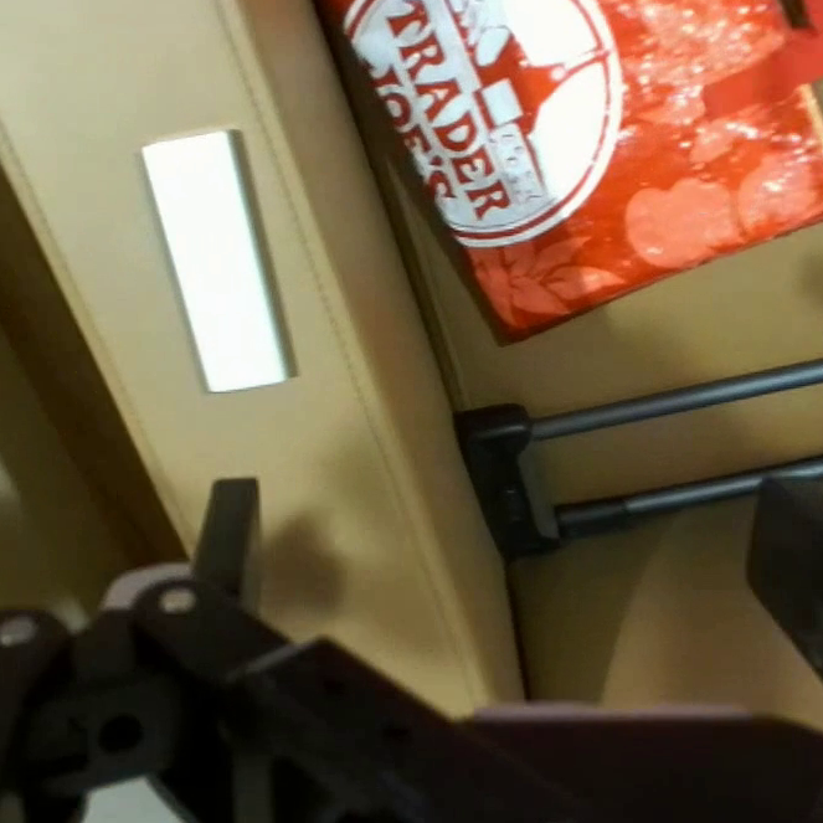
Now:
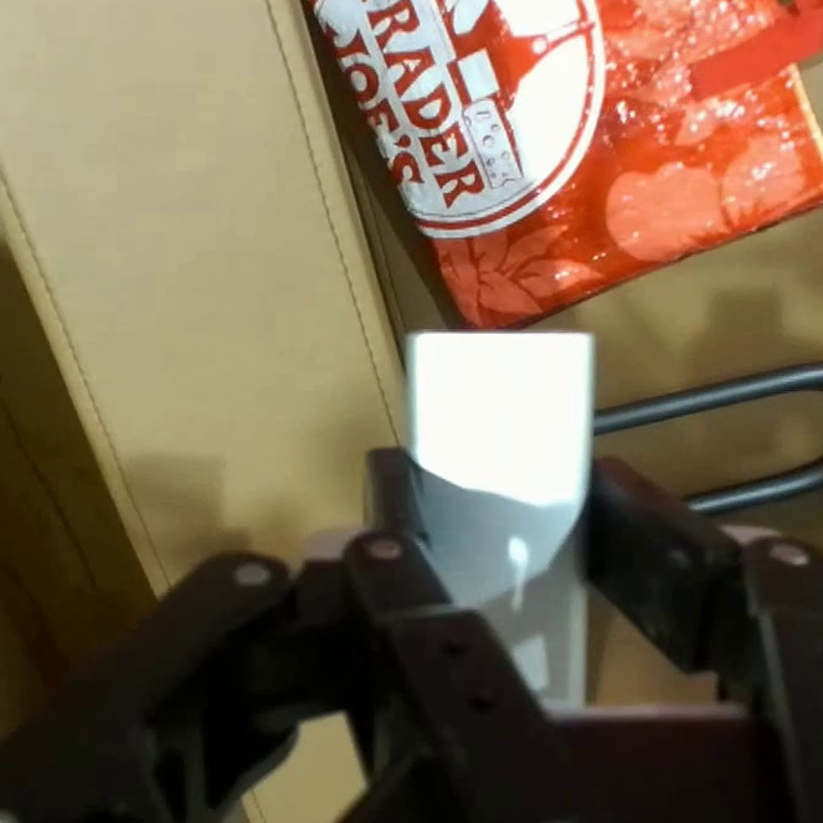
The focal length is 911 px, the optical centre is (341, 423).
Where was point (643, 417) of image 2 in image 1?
[679, 405]
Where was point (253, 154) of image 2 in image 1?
[256, 246]
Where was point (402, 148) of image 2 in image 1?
[436, 167]
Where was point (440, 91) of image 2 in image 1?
[466, 117]
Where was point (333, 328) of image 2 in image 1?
[326, 381]
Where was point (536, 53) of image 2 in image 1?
[555, 81]
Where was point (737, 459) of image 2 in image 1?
[769, 443]
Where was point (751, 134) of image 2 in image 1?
[764, 151]
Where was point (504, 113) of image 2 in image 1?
[527, 136]
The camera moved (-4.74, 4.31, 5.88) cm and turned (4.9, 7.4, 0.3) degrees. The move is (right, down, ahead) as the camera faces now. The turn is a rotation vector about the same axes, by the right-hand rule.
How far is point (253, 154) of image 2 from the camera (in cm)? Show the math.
In image 1: (256, 246)
Lens distortion: small
Without the rotation = (256, 246) rotated by (-4.9, -7.4, -0.3) degrees = (136, 324)
Parallax in y = 324 − 154 = 170 px
Pixels from centre = 324 − 423 = -99 px
Depth = (focal length × move down − pixels from centre × move ahead) / parallax = (911 × 4.31 − (-99) × 5.88) / 170 = (3926.41 − (-582.12)) / 170 = 4508.53 / 170 = 26.5 cm
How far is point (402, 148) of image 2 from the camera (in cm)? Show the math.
In image 1: (436, 167)
Lens distortion: small
Without the rotation = (436, 167) rotated by (-4.9, -7.4, -0.3) degrees = (316, 250)
Parallax in y = 250 − 148 = 102 px
Pixels from centre = 250 − 423 = -173 px
Depth = (focal length × move down − pixels from centre × move ahead) / parallax = (911 × 4.31 − (-173) × 5.88) / 102 = (3926.41 − (-1017.24)) / 102 = 4943.65 / 102 = 48.5 cm
